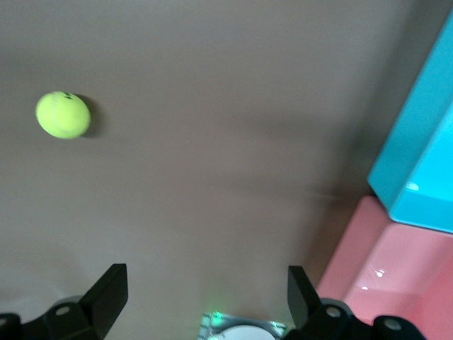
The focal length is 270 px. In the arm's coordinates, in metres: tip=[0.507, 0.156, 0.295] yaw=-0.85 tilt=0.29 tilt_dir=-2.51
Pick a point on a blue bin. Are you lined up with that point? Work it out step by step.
Blue bin: pixel (411, 175)
Where the gripper would land: (223, 134)
Error right in the image ~ 0.251 m
Error up in the image ~ -0.031 m
Image right, in the arm's axes = (cos(yaw), sin(yaw)) = (cos(-0.85), sin(-0.85)) = (0.660, -0.751)
Image up, in the arm's axes = (-sin(yaw), cos(yaw)) = (0.751, 0.660)
Move = error right * image right + error up * image up = 0.251 * (0.660, -0.751) + (-0.031) * (0.751, 0.660) = (0.142, -0.209) m
Goal = tip + move = (0.507, 0.156) + (0.142, -0.209) = (0.649, -0.053) m
Distance to move = sqrt(0.142**2 + (-0.209)**2) = 0.253 m
Lined up (within 0.02 m)? 0.253 >= 0.02, so no
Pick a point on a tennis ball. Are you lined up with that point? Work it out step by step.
Tennis ball: pixel (61, 112)
Where the gripper would land: (223, 134)
Error right in the image ~ -0.217 m
Error up in the image ~ 0.048 m
Image right, in the arm's axes = (cos(yaw), sin(yaw)) = (cos(-0.85), sin(-0.85)) = (0.660, -0.751)
Image up, in the arm's axes = (-sin(yaw), cos(yaw)) = (0.751, 0.660)
Move = error right * image right + error up * image up = -0.217 * (0.660, -0.751) + 0.048 * (0.751, 0.660) = (-0.107, 0.195) m
Goal = tip + move = (0.507, 0.156) + (-0.107, 0.195) = (0.400, 0.351) m
Distance to move = sqrt((-0.107)**2 + 0.195**2) = 0.222 m
Lined up (within 0.02 m)? 0.222 >= 0.02, so no
